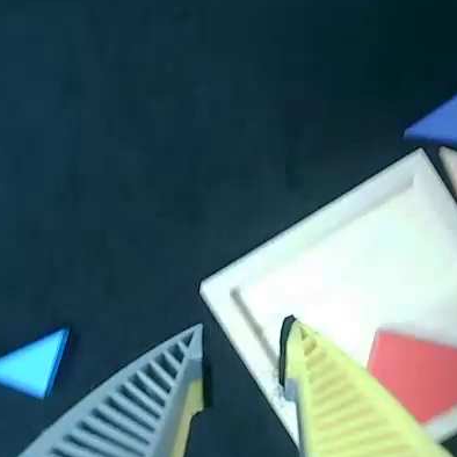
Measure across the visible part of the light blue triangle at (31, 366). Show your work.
Actual size: about 2.7 cm
Edges: (22, 346), (46, 396)
Size in pixels = sqrt((46 - 22)^2 + (396 - 346)^2) = 55 px
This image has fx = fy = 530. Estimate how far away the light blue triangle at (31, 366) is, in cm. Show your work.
Distance from the camera = focal length * actual size / size in pixels = 530 * 2.7 / 55 = 26.0 cm
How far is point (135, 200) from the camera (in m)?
0.256
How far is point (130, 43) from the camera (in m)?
0.248
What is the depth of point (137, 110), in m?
0.251
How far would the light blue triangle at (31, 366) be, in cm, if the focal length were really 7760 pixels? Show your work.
Distance from the camera = focal length * actual size / size in pixels = 7760 * 2.7 / 55 = 380.9 cm
